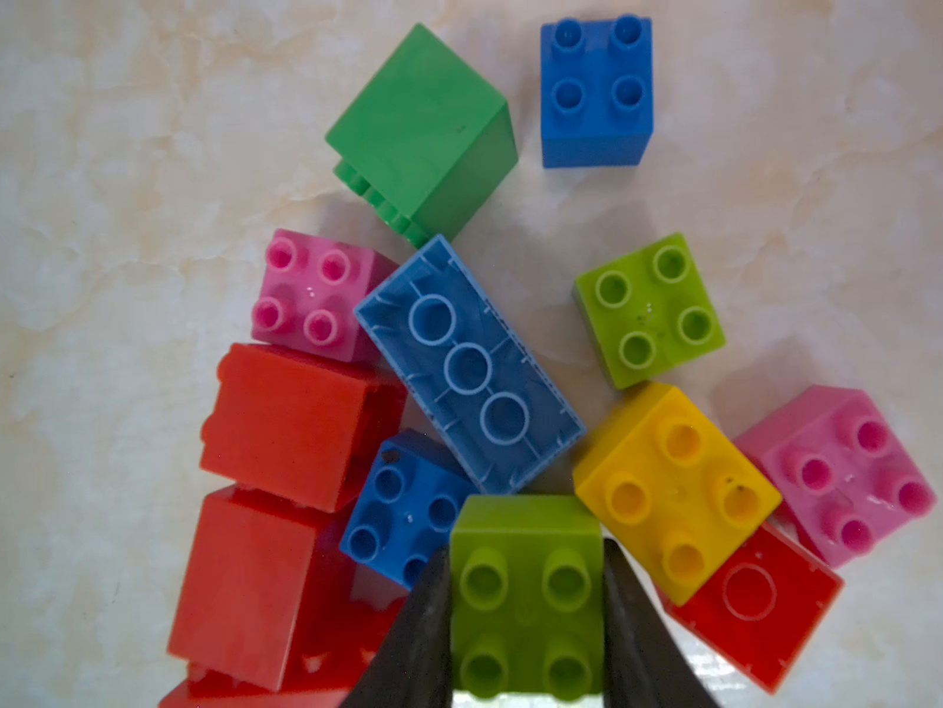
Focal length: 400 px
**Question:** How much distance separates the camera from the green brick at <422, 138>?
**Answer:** 10.2 cm

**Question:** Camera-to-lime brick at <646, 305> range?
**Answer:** 10.7 cm

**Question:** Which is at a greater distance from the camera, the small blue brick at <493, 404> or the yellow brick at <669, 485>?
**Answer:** the small blue brick

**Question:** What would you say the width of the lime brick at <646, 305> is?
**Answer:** 3.2 cm

